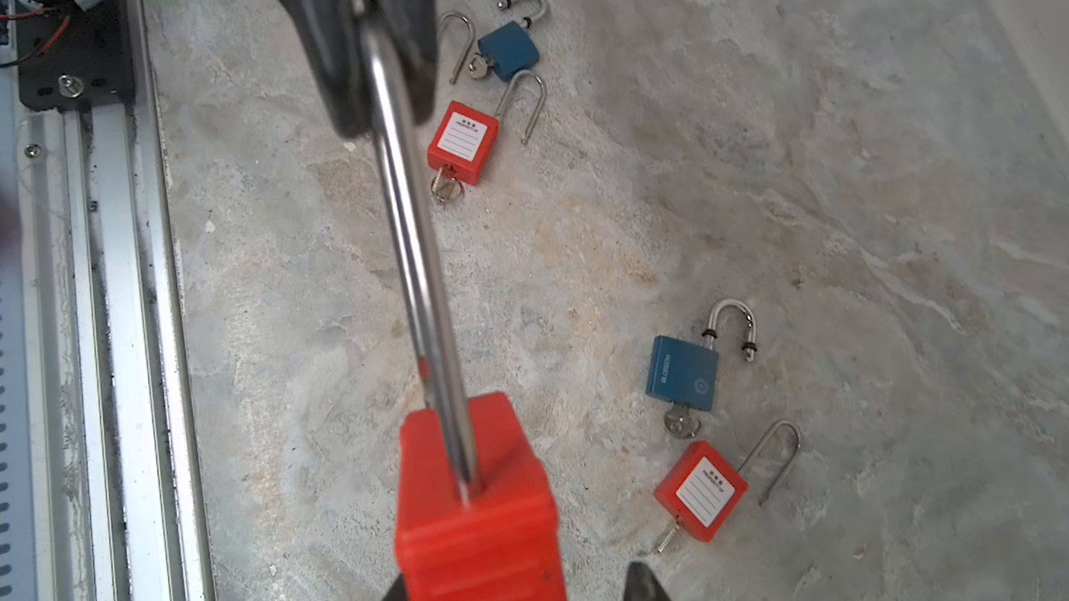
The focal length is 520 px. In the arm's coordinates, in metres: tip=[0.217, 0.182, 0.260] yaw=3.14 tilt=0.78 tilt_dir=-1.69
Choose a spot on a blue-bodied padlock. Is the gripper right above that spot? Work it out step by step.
Blue-bodied padlock: at (684, 364)
Going straight down, the gripper lands at: (506, 599)
Error right in the picture ≈ 0.150 m
Error up in the picture ≈ 0.087 m
Picture right, in the arm's axes = (cos(yaw), sin(yaw)) = (cos(3.14), sin(3.14)) = (-1.000, 0.002)
Picture up, in the arm's axes = (-sin(yaw), cos(yaw)) = (-0.002, -1.000)
Move = error right × picture right + error up × picture up = 0.150 × (-1.000, 0.002) + 0.087 × (-0.002, -1.000) = (-0.150, -0.087) m
New position = tip + move = (0.217, 0.182) + (-0.150, -0.087) = (0.067, 0.095) m
Length of the move = √((-0.150)² + (-0.087)²) = 0.173 m
Lined up (within 0.02 m)? 0.173 ≥ 0.02, so no
